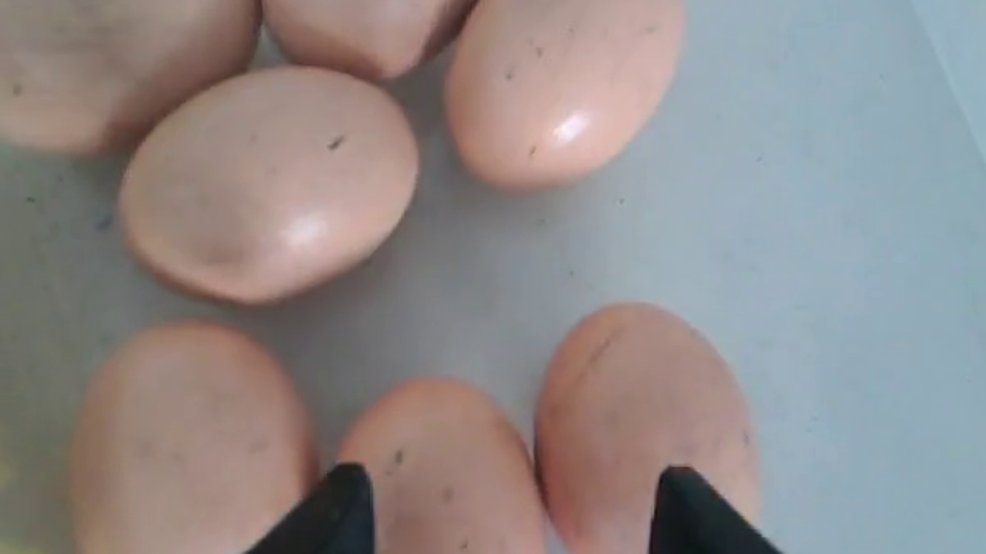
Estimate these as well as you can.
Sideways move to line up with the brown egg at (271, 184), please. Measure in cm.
4.3 cm to the left
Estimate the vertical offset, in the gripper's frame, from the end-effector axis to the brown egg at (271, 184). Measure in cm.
4.2 cm up
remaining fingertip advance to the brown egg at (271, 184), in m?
0.039 m
